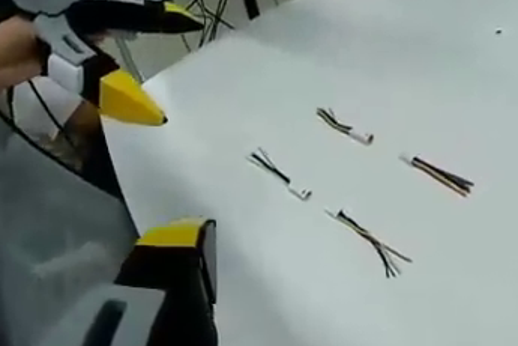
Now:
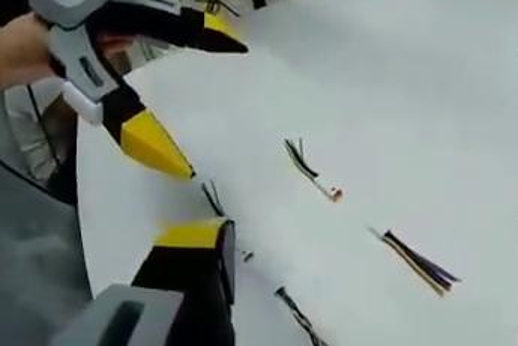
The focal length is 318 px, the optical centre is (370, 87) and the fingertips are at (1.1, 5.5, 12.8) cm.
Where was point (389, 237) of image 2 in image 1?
[416, 160]
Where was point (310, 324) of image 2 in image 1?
[371, 234]
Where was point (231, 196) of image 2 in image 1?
[281, 157]
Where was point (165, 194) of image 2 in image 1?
[216, 167]
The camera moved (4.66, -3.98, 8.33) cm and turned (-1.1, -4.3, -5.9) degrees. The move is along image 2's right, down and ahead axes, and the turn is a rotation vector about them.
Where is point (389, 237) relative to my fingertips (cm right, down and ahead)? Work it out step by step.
Match in image 1: (416, 160)
Lens distortion: too large to triangulate
Depth ≈ 22.3 cm
Right of the camera ≈ 1.4 cm
Down from the camera ≈ 11.4 cm
Offset = (right, down, depth) - fingertips = (1.4, 11.4, 22.3) - (1.1, 5.5, 12.8) = (0.3, 5.9, 9.5) cm
Would the fingertips close on that exact spot? no
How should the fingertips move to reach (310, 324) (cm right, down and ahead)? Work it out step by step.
Match in image 1: (371, 234)
Lens distortion: too large to triangulate
Depth ≈ 16.9 cm
Right of the camera ≈ -4.1 cm
Down from the camera ≈ 16.1 cm
Offset = (right, down, depth) - fingertips = (-4.1, 16.1, 16.9) - (1.1, 5.5, 12.8) = (-5.2, 10.6, 4.1) cm
Would the fingertips close on that exact spot? no
